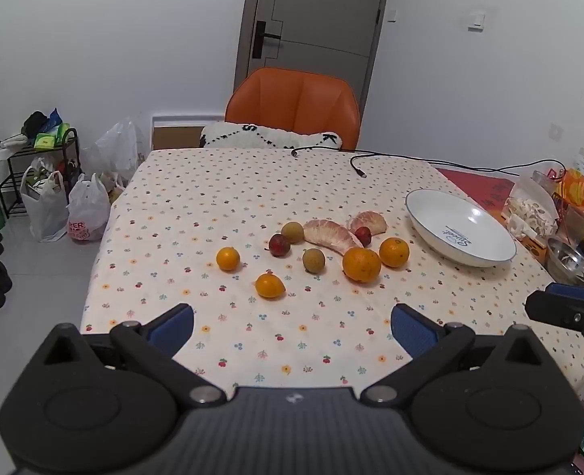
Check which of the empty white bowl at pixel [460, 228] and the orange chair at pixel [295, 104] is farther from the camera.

The orange chair

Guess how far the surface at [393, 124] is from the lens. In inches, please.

64.4 in

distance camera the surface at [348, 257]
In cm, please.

33.0 cm

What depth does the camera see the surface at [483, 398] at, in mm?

49 mm

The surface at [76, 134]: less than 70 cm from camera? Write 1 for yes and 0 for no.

0

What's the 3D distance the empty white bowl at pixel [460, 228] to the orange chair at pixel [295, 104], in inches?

31.3 in

